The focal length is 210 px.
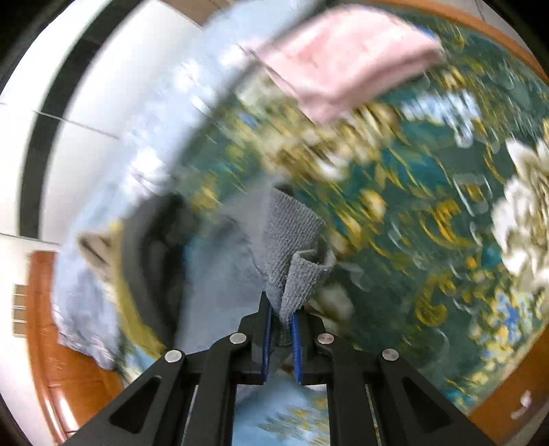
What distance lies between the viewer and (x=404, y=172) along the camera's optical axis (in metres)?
0.219

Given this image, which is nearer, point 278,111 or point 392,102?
point 392,102

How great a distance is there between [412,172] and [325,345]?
23.6 centimetres

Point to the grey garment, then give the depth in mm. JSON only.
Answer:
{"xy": [292, 247], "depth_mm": 117}

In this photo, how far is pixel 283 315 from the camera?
0.104m

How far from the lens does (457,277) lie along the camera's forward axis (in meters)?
0.172

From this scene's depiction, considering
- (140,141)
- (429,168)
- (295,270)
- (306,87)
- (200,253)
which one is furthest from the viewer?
(140,141)

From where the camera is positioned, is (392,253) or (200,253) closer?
(392,253)

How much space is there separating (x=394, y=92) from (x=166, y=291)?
22.24 inches

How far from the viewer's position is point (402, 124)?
219 millimetres

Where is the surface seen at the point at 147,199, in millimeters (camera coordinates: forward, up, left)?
(428, 87, 314)

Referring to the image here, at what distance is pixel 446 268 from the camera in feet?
0.592

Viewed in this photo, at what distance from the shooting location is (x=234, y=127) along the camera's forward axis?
1.296 ft

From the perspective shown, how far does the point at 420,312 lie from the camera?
0.193 meters

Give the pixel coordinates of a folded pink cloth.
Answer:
(347, 58)

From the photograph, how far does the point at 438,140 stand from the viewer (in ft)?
0.615

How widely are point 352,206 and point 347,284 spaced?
0.328 ft

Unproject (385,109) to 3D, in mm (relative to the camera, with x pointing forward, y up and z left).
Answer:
(234, 183, -154)

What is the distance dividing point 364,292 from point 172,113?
69.1 cm
